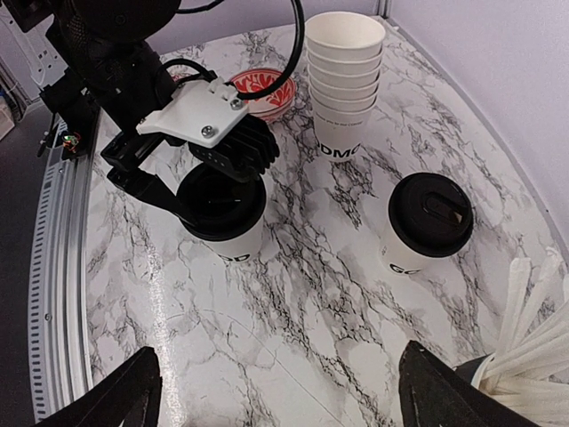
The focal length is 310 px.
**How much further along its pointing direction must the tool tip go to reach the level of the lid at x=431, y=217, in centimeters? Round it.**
It's 16 centimeters.

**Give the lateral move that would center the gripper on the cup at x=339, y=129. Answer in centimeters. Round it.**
8 centimeters to the right.

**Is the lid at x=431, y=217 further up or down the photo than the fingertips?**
The lid at x=431, y=217 is further up in the photo.

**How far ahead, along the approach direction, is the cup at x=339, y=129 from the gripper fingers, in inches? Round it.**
12 inches ahead.

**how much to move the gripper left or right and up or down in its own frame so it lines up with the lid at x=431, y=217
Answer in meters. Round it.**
The in-plane displacement from the gripper axis to the lid at x=431, y=217 amounts to 0.14 meters to the right and 0.03 meters down.

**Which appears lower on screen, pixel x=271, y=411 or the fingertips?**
Pixel x=271, y=411 is lower in the picture.

